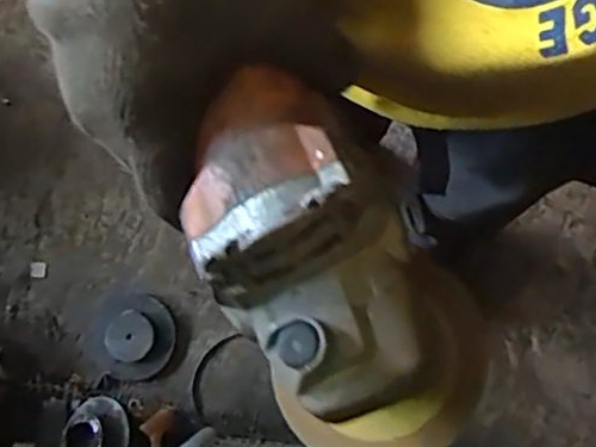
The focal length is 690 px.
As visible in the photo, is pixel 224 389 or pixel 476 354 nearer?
pixel 476 354

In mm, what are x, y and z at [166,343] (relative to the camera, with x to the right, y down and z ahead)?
(-223, 204, 1179)

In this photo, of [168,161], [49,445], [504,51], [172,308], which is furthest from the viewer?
[172,308]

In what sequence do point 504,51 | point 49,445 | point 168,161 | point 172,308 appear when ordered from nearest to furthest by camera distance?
point 504,51
point 168,161
point 49,445
point 172,308

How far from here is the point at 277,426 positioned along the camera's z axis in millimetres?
1146

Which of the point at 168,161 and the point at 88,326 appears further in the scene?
the point at 88,326

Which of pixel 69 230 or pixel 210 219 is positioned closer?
pixel 210 219

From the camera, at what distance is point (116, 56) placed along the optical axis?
241mm

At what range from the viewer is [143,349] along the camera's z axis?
116.5 centimetres

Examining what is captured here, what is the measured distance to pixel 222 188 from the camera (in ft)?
0.785

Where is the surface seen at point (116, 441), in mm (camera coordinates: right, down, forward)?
(-270, 325, 1033)

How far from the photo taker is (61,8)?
0.250 meters

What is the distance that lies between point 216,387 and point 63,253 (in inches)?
14.19

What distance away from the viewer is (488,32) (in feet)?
0.751

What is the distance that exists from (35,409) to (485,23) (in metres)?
1.076

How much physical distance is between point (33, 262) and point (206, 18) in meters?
1.085

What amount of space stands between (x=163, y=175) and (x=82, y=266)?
1033 millimetres

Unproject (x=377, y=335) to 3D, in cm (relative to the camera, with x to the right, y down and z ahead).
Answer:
(2.7, 3.8, 23.5)

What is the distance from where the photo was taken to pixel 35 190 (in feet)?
4.055

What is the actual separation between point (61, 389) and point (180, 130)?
1.004 metres

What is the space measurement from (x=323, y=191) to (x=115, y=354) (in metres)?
0.998

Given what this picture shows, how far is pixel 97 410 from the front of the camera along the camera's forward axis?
1.070 meters

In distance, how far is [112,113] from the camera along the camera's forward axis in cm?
24.9
